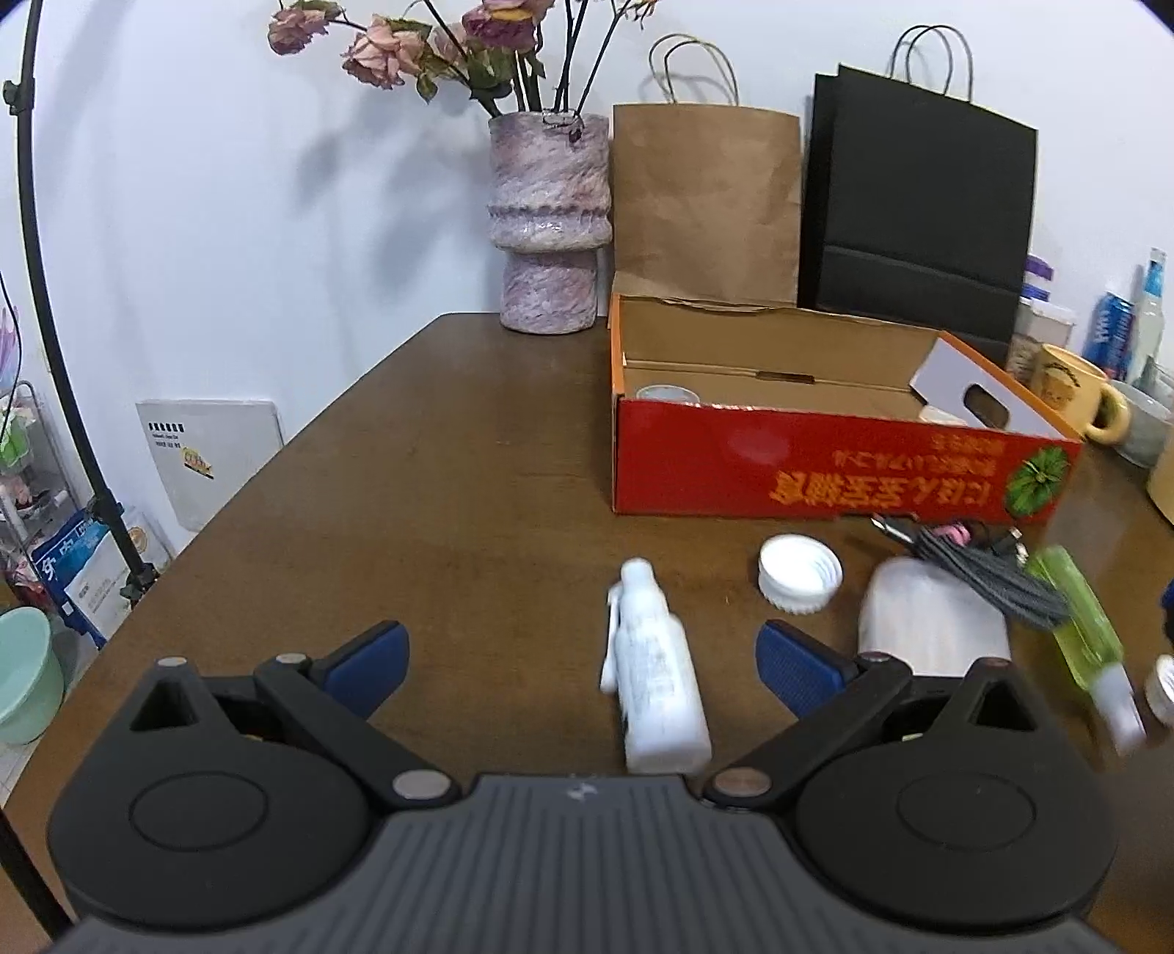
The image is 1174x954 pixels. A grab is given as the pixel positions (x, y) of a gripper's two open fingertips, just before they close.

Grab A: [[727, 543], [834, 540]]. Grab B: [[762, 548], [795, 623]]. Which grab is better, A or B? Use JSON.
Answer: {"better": "B", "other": "misses"}

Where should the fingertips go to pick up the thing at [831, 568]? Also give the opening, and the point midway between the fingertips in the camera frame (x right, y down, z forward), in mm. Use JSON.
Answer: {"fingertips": [[735, 562], [854, 602]], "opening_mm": 64, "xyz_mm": [102, 45, 250]}

